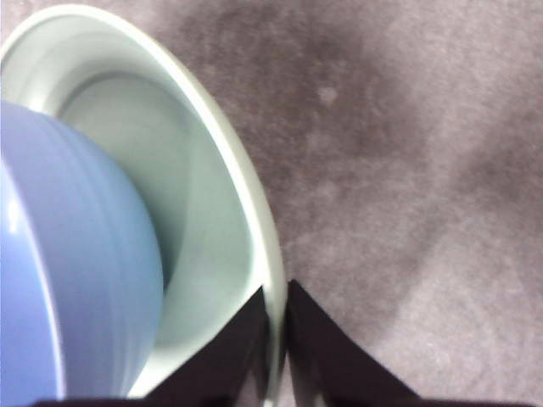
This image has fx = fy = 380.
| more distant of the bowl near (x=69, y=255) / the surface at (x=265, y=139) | the surface at (x=265, y=139) |
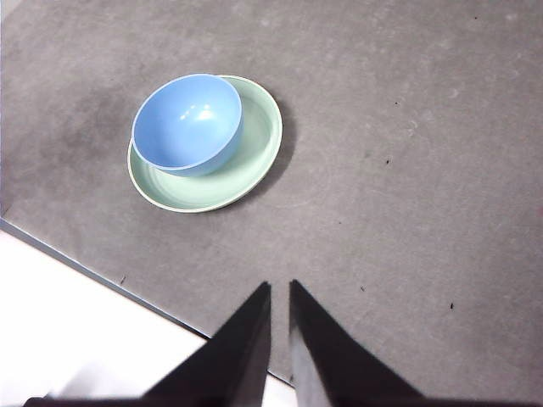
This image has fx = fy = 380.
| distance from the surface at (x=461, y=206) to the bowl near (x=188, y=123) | 33.6 centimeters |
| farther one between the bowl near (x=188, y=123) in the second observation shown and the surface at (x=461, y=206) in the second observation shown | the bowl near (x=188, y=123) in the second observation shown |
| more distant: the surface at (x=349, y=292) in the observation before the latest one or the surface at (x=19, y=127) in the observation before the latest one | the surface at (x=349, y=292) in the observation before the latest one |
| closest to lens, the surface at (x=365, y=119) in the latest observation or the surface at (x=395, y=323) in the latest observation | the surface at (x=395, y=323) in the latest observation |
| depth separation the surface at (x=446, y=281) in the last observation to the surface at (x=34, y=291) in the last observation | 8.6 centimeters |
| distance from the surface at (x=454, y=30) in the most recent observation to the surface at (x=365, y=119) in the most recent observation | 17.5 centimeters |
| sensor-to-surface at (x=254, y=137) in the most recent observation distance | 47.4 centimeters |
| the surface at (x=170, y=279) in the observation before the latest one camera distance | 16.0 centimeters |
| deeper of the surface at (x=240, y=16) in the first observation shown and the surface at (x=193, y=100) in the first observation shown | the surface at (x=240, y=16) in the first observation shown |
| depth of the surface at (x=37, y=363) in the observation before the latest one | 16.3 centimeters |
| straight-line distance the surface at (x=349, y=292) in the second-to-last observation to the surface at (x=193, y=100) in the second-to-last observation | 10.4 centimeters |
